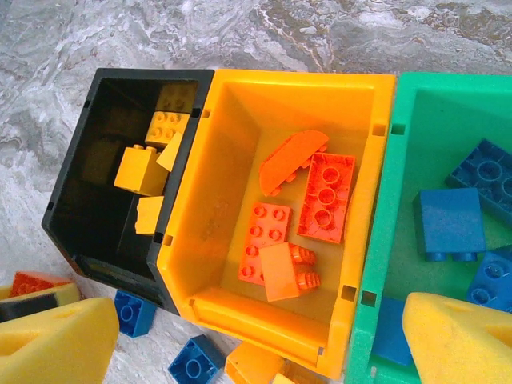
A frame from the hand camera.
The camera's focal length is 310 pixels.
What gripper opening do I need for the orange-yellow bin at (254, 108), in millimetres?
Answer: roughly 118 millimetres
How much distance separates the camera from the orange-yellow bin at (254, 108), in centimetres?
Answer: The orange-yellow bin at (254, 108) sits about 23.9 centimetres away.
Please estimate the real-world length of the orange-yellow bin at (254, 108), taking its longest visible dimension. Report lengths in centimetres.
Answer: 17.7 centimetres, roughly.
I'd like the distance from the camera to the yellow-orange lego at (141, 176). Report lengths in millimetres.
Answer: Close to 280 millimetres.
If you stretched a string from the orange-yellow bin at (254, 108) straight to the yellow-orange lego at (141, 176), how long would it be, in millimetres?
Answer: About 121 millimetres.
